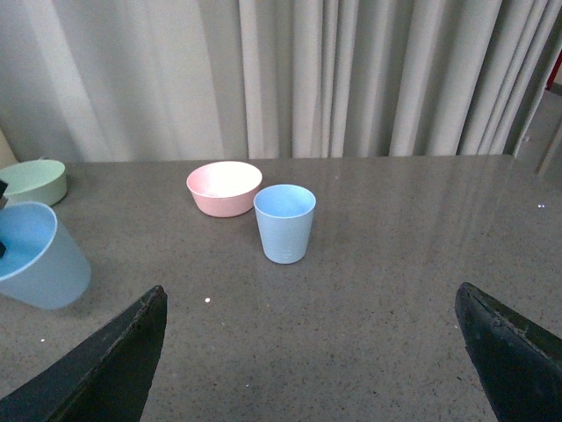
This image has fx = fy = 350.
- Which is further off, the surface at x=547, y=306 or the surface at x=131, y=381?
= surface at x=547, y=306
- Find the depth of the surface at x=353, y=63. Report lengths in m. Leave out the unit.
= 0.633
- Between the surface at x=490, y=44 and the surface at x=121, y=372, which is further from where the shot was taken?
= surface at x=490, y=44
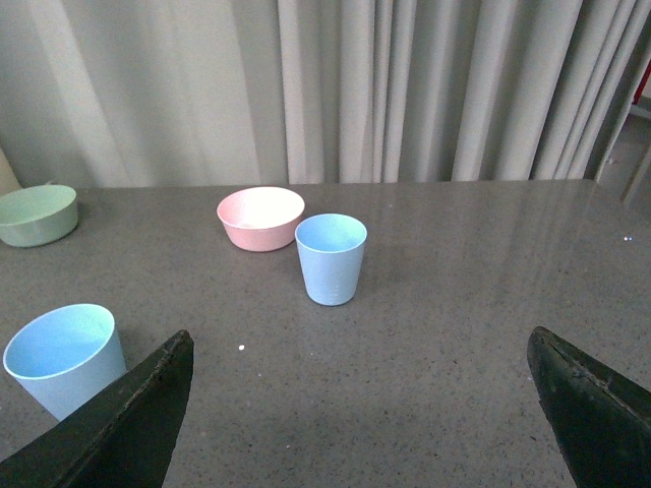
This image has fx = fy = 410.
- Which is further off, the surface at x=418, y=449 or the surface at x=526, y=125?
= surface at x=526, y=125
- Find the depth of the surface at x=0, y=358. Report lengths in m. Leave out the unit.
= 0.391
- Between the surface at x=399, y=361 and the surface at x=432, y=195, which is further from where the shot was taken?
= surface at x=432, y=195
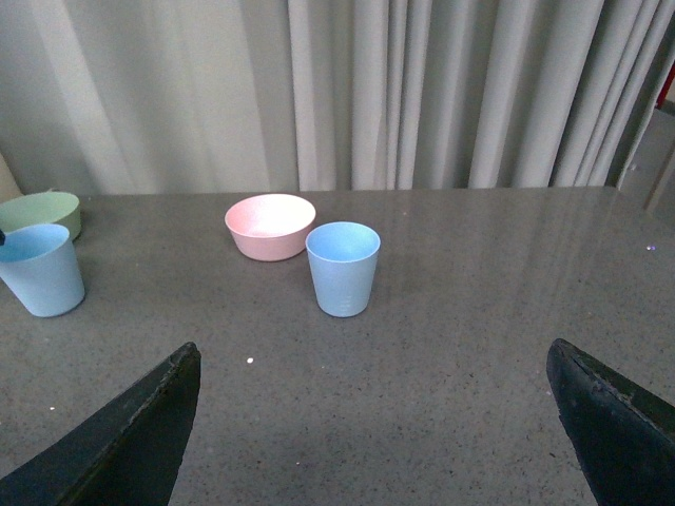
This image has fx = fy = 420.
- Which is further off, the surface at x=591, y=63 or the surface at x=29, y=237?
= surface at x=591, y=63
- Find the depth of the surface at x=114, y=314. Report lengths in m. Leave out the unit.
= 0.461
